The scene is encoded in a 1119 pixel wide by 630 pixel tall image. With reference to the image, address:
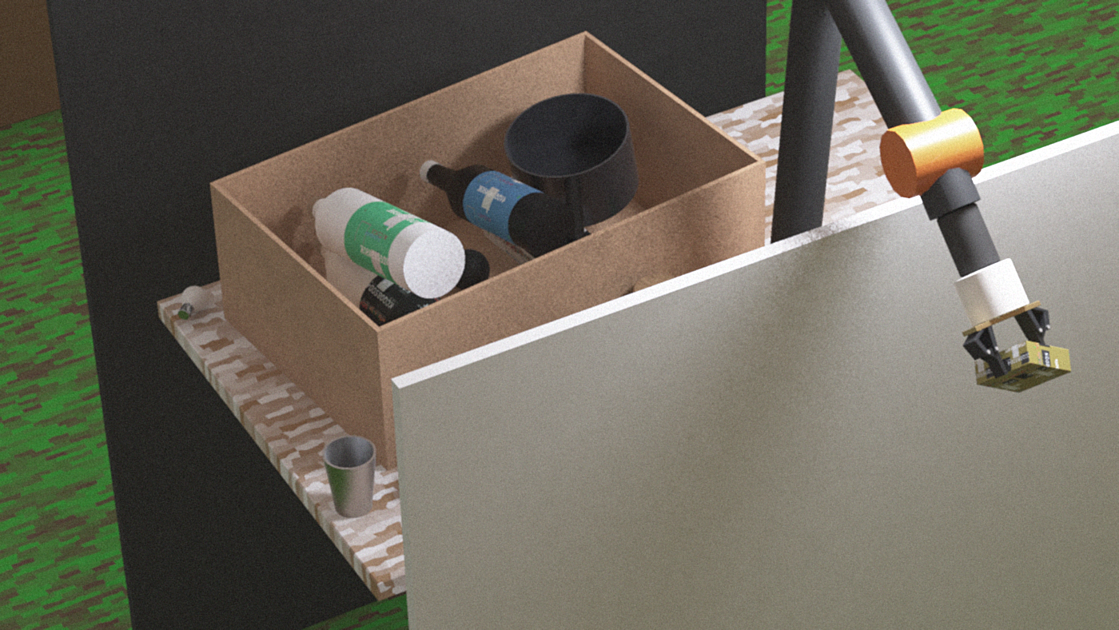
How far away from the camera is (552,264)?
429.6cm

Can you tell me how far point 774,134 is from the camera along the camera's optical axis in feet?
16.014

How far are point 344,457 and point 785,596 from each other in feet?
1.922

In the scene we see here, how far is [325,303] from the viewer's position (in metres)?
4.269

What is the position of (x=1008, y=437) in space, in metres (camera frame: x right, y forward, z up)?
(0.573, 4.373, -0.157)

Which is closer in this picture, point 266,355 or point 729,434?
point 729,434

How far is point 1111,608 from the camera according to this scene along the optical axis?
4.674m

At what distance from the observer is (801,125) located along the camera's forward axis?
4186mm

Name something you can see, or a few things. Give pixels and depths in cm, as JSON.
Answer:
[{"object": "bulb", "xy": [192, 301], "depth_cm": 455.6}, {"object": "pot", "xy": [575, 155], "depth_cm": 467.3}]

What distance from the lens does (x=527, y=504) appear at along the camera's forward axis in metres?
4.004

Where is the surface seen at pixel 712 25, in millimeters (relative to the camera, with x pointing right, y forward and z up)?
(231, 5177, 437)

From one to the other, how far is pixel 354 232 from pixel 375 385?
221 mm

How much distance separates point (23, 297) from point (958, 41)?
75.41 inches

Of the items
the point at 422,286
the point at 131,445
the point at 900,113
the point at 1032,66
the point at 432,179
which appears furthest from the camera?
the point at 1032,66

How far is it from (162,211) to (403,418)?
1.117m

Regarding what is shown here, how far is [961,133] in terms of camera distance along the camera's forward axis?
153.16 inches

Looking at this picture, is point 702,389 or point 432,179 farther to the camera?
point 432,179

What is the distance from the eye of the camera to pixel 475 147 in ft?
15.347
